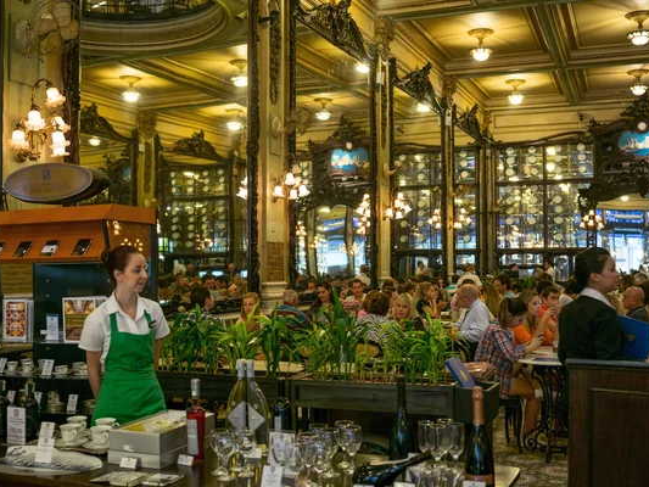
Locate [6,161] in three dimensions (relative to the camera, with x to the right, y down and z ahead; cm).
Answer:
(-238, -61, 594)

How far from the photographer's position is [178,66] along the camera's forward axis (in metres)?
7.98

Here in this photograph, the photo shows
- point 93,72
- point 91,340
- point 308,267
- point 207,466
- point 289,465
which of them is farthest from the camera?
point 308,267

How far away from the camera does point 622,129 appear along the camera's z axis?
1853cm

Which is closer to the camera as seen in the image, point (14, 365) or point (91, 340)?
point (91, 340)

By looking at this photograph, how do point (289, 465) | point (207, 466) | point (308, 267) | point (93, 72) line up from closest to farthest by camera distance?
point (289, 465), point (207, 466), point (93, 72), point (308, 267)

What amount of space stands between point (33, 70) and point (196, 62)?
237cm

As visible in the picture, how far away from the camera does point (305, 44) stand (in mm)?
9975

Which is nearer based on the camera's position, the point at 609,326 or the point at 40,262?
the point at 609,326

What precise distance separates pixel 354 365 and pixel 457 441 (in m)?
1.93

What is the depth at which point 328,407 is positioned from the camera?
13.5ft

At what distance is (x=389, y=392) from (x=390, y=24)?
994 centimetres

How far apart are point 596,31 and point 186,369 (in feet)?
40.1

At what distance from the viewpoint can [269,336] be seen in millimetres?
4135

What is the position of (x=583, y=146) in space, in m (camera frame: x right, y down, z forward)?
(6.36, -2.38, 19.23)

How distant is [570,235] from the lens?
19146 mm

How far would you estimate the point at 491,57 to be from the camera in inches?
631

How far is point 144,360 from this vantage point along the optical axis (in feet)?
11.5

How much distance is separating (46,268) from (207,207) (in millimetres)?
3325

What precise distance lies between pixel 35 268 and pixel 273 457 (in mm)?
2938

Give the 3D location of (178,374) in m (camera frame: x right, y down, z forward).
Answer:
(-0.81, 0.73, 4.41)

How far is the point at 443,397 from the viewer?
3.90 meters

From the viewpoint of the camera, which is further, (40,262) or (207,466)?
(40,262)
